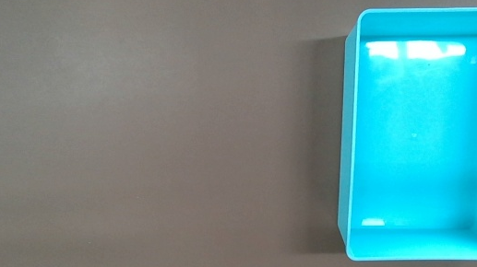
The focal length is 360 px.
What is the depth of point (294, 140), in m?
0.55
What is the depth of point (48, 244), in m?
0.60
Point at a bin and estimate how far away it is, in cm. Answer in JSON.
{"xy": [350, 143], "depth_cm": 47.5}
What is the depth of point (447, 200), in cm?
56.6
